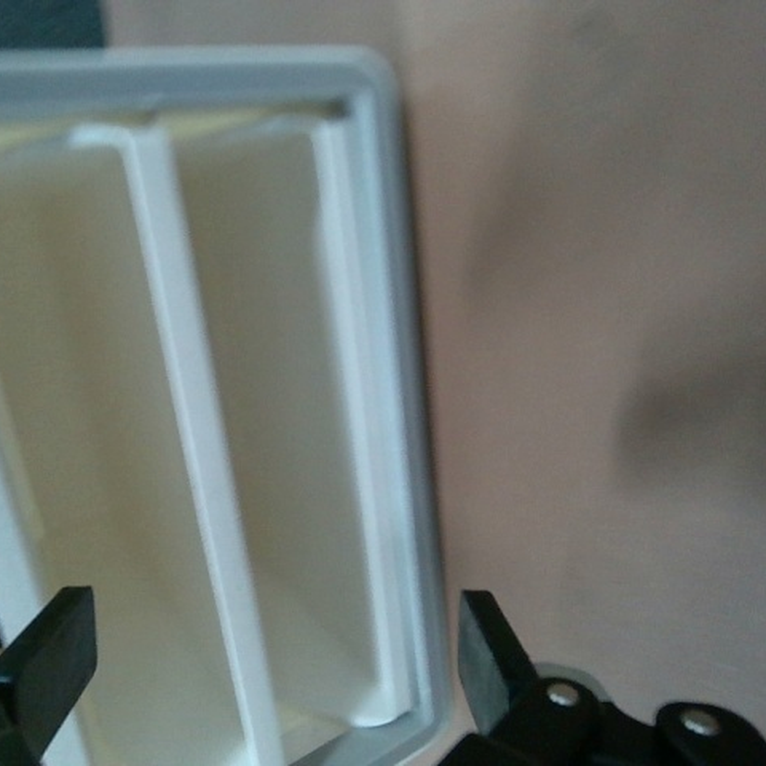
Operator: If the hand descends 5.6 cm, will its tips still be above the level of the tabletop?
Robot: Yep.
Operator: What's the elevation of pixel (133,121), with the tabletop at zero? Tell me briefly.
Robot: Relative to the tabletop, the height of pixel (133,121) is 9.5 cm.
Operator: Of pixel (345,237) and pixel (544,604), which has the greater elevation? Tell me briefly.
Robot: The one that's higher is pixel (345,237).
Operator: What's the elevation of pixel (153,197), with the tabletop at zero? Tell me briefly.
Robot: Pixel (153,197) is 9.2 cm above the tabletop.
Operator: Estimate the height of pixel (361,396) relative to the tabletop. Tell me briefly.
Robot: Relative to the tabletop, the height of pixel (361,396) is 2.5 cm.
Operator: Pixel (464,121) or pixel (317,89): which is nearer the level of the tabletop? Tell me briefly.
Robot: The one that's lower is pixel (464,121).
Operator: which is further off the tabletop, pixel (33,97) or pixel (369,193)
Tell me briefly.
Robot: Of pixel (33,97) and pixel (369,193), pixel (33,97) is higher.
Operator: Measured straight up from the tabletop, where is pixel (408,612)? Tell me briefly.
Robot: Measured up from the tabletop, pixel (408,612) is at 1.6 cm.
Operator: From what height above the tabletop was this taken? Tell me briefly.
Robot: The camera is 14.4 cm above the tabletop.
